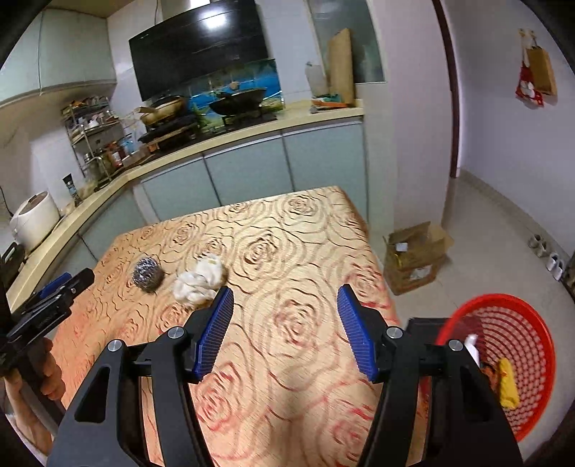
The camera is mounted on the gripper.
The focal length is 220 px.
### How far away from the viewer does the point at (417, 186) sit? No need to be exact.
The estimated depth of the point at (417, 186) from the camera is 80 centimetres.

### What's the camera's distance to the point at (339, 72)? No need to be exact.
Along the camera's viewing axis, the point at (339, 72) is 83 centimetres out.

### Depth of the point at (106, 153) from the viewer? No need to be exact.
In this image, the depth of the point at (106, 153) is roughly 90 centimetres.

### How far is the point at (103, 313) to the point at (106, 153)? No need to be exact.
Going straight from the point at (103, 313) to the point at (106, 153) covers 111 centimetres.

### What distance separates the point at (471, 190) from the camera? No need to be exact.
As far as I can tell, the point at (471, 190) is 146 centimetres from the camera.

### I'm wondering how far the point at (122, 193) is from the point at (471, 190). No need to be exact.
As the crow flies, the point at (471, 190) to the point at (122, 193) is 256 centimetres.

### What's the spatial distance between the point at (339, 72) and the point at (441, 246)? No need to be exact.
The point at (339, 72) and the point at (441, 246) sit about 95 centimetres from each other.

